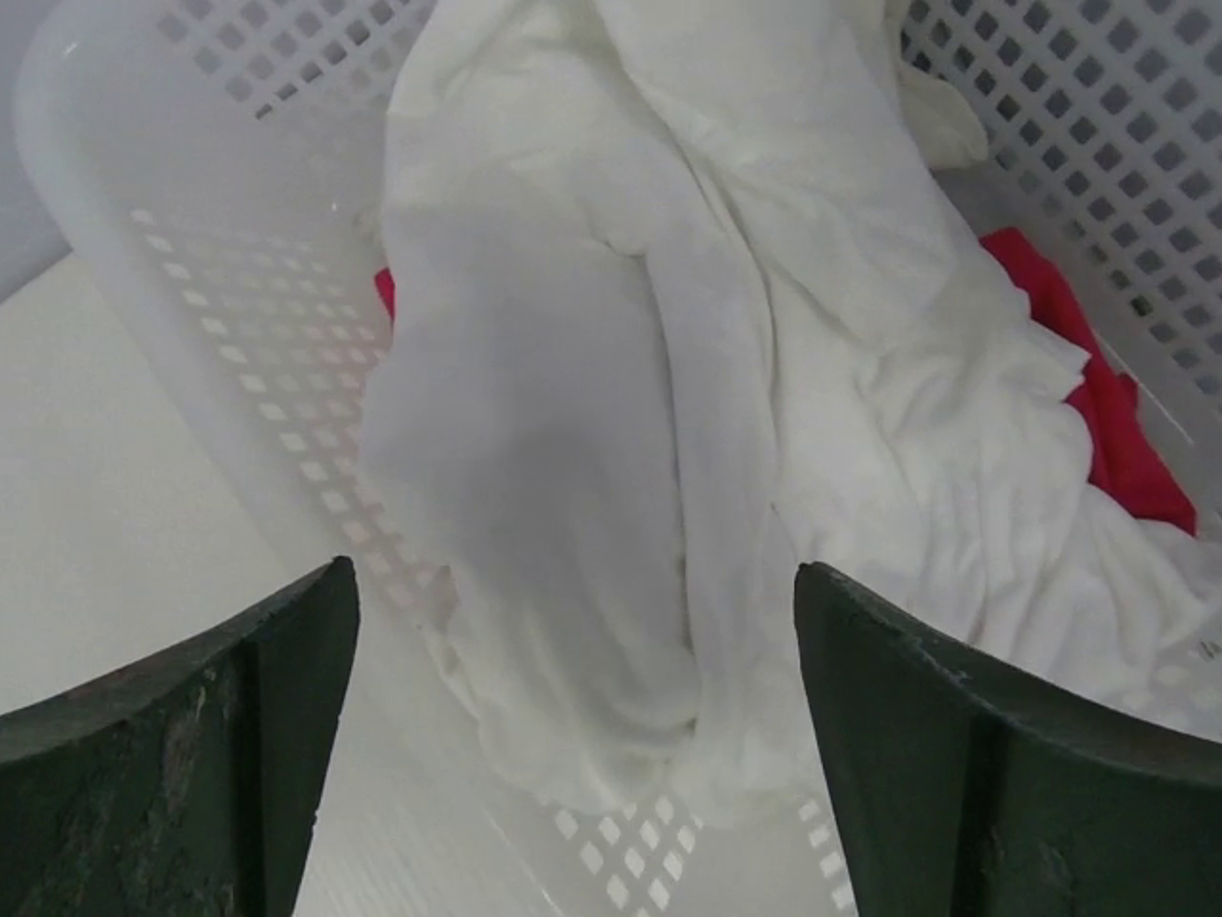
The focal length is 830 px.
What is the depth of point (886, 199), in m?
0.213
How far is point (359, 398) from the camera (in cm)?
26.1
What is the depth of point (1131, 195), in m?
0.237
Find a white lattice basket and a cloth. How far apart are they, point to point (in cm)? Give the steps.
White lattice basket: at (1194, 123), depth ≈ 20.9 cm
Cloth: at (783, 314), depth ≈ 22.8 cm
Gap in the image plane ≈ 11.2 cm
Depth gap = 22.8 - 20.9 = 1.9 cm
Total distance = √(gap in the image plane² + depth gap²) = √(11.2² + 1.9²) = 11.4 cm
